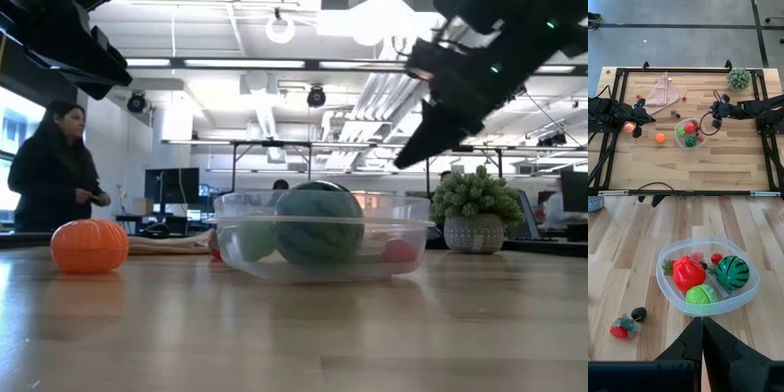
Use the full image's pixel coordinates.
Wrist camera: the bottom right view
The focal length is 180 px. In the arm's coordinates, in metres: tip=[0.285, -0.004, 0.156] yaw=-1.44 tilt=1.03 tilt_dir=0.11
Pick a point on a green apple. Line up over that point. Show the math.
Green apple: pixel (701, 295)
Going straight down, the gripper lands at: (693, 388)
Offset right in the picture ≈ 0.013 m
Offset up in the picture ≈ 0.124 m
Picture right, in the arm's axes = (cos(yaw), sin(yaw)) = (cos(-1.44), sin(-1.44)) = (0.130, -0.991)
Picture up, in the arm's axes = (-sin(yaw), cos(yaw)) = (0.991, 0.130)
Move = offset right * picture right + offset up * picture up = 0.013 * (0.130, -0.991) + 0.124 * (0.991, 0.130) = (0.125, 0.003) m
Goal = tip + move = (0.285, -0.004) + (0.125, 0.003) = (0.410, -0.001) m
Distance to move = sqrt(0.125^2 + 0.003^2) = 0.125 m
Lined up before the move (within 0.02 m)? 0.125 >= 0.02, so no
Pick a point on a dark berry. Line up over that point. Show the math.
Dark berry: pixel (639, 312)
Going straight down, the gripper lands at: (693, 388)
Offset right in the picture ≈ -0.088 m
Offset up in the picture ≈ 0.107 m
Picture right, in the arm's axes = (cos(yaw), sin(yaw)) = (cos(-1.44), sin(-1.44)) = (0.130, -0.991)
Picture up, in the arm's axes = (-sin(yaw), cos(yaw)) = (0.991, 0.130)
Move = offset right * picture right + offset up * picture up = -0.088 * (0.130, -0.991) + 0.107 * (0.991, 0.130) = (0.095, 0.101) m
Goal = tip + move = (0.285, -0.004) + (0.095, 0.101) = (0.380, 0.097) m
Distance to move = sqrt(0.095^2 + 0.101^2) = 0.139 m
Lined up before the move (within 0.02 m)? 0.139 >= 0.02, so no
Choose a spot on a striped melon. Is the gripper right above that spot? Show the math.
Striped melon: pixel (732, 272)
Going straight down, the gripper lands at: (693, 388)
Offset right in the picture ≈ 0.066 m
Offset up in the picture ≈ 0.163 m
Picture right, in the arm's axes = (cos(yaw), sin(yaw)) = (cos(-1.44), sin(-1.44)) = (0.130, -0.991)
Picture up, in the arm's axes = (-sin(yaw), cos(yaw)) = (0.991, 0.130)
Move = offset right * picture right + offset up * picture up = 0.066 * (0.130, -0.991) + 0.163 * (0.991, 0.130) = (0.170, -0.044) m
Goal = tip + move = (0.285, -0.004) + (0.170, -0.044) = (0.455, -0.048) m
Distance to move = sqrt(0.170^2 + (-0.044)^2) = 0.176 m
Lined up (within 0.02 m)? 0.176 >= 0.02, so no
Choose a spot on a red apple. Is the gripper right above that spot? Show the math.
Red apple: pixel (689, 272)
Going straight down, the gripper lands at: (693, 388)
Offset right in the picture ≈ -0.007 m
Offset up in the picture ≈ 0.168 m
Picture right, in the arm's axes = (cos(yaw), sin(yaw)) = (cos(-1.44), sin(-1.44)) = (0.130, -0.991)
Picture up, in the arm's axes = (-sin(yaw), cos(yaw)) = (0.991, 0.130)
Move = offset right * picture right + offset up * picture up = -0.007 * (0.130, -0.991) + 0.168 * (0.991, 0.130) = (0.166, 0.029) m
Goal = tip + move = (0.285, -0.004) + (0.166, 0.029) = (0.451, 0.025) m
Distance to move = sqrt(0.166^2 + 0.029^2) = 0.169 m
Lined up (within 0.02 m)? 0.169 >= 0.02, so no
